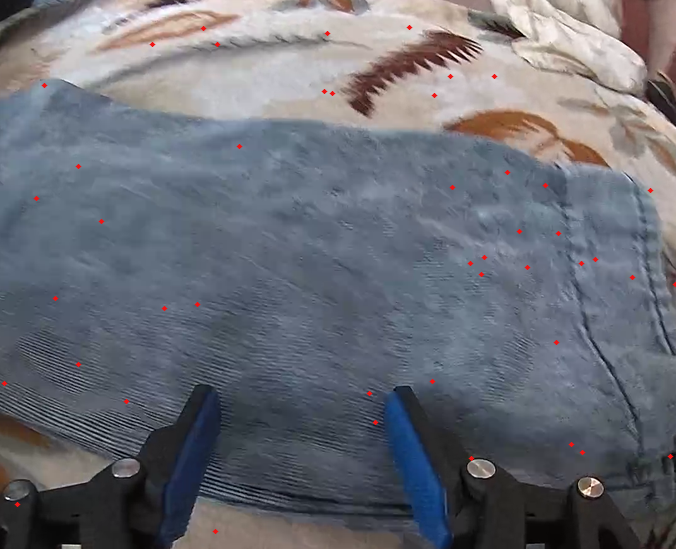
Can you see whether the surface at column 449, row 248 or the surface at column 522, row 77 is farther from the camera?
It's the surface at column 522, row 77.

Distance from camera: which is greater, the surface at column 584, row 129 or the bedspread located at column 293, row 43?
The bedspread located at column 293, row 43 is the more distant one.

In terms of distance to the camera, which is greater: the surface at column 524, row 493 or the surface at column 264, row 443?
Probably the surface at column 264, row 443.

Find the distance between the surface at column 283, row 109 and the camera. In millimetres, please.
Looks like 237 mm.

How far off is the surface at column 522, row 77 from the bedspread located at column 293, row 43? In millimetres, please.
About 217 mm.

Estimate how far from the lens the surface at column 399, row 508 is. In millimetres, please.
101 mm from the camera.

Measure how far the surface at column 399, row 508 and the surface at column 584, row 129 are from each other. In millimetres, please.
Around 311 mm.

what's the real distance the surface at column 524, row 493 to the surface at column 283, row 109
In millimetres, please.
About 242 mm, straight-line.

